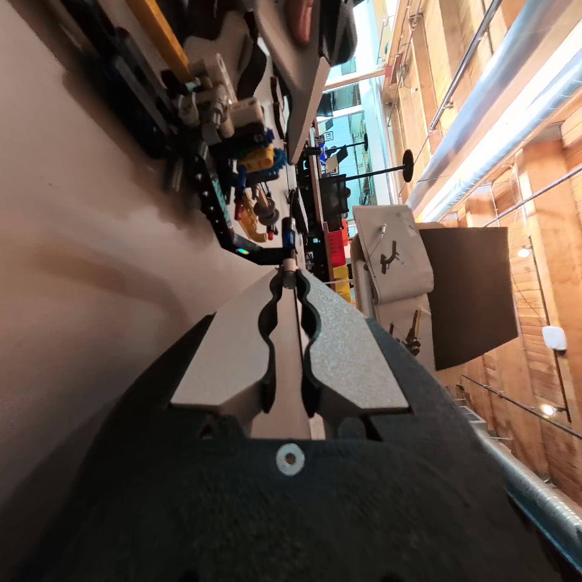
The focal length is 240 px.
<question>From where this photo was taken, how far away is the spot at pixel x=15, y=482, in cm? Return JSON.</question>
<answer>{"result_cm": 6.2}</answer>
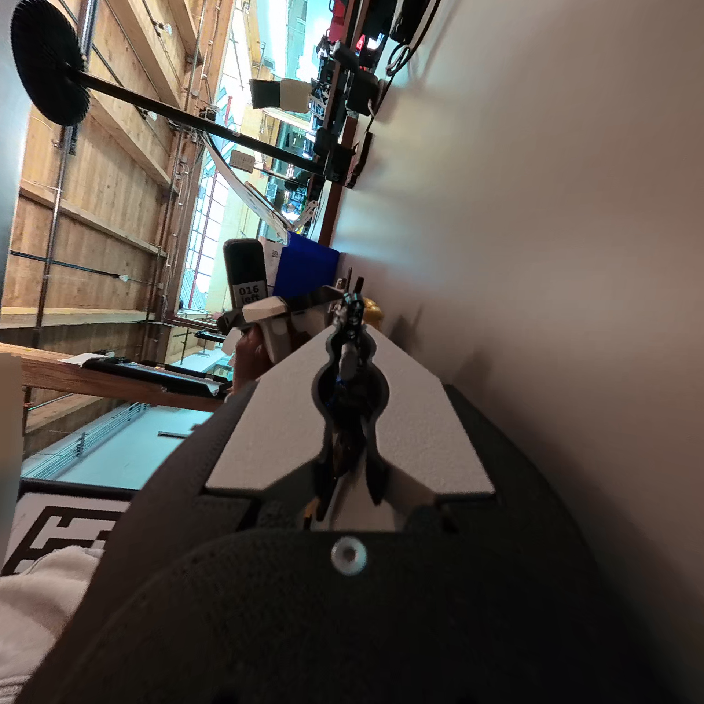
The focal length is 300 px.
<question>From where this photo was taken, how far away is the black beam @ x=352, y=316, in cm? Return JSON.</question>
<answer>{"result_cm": 14.1}</answer>
